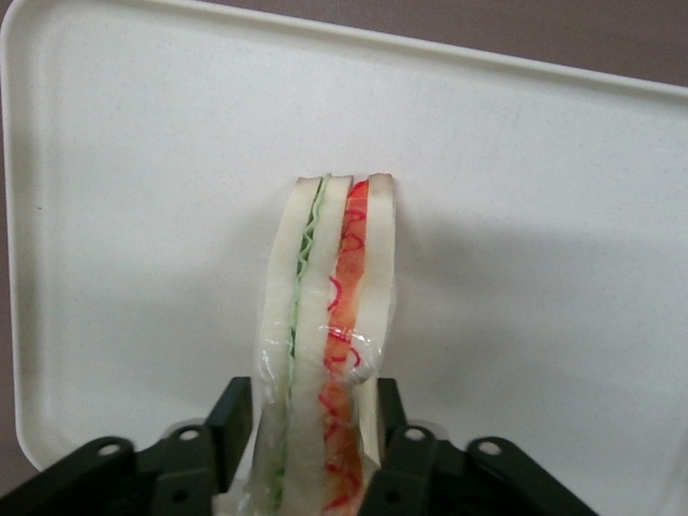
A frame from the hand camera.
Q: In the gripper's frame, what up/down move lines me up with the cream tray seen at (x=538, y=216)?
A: 6.8 cm up.
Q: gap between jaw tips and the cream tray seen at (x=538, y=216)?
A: 13.1 cm.
